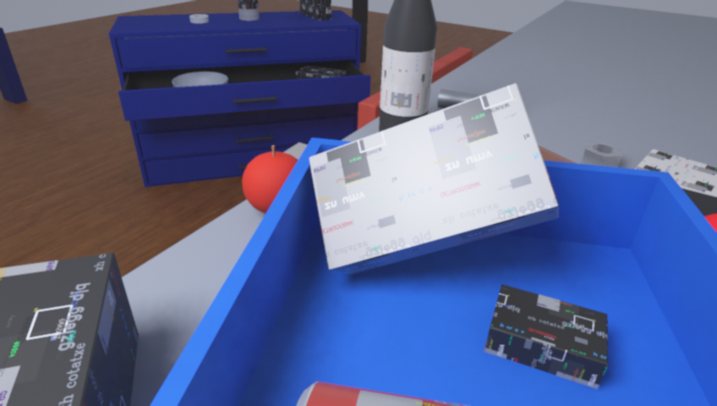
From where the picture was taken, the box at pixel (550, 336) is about 12.1 inches away.
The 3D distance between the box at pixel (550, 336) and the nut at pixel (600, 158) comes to 12.5 inches.
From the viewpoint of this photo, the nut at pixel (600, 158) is 21.6 inches away.
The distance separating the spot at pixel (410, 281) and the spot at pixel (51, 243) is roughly 64.0 inches.
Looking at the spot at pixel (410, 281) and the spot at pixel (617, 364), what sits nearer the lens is the spot at pixel (617, 364).
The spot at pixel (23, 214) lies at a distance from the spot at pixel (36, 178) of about 11.1 inches.
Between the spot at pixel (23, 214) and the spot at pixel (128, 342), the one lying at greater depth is the spot at pixel (23, 214).
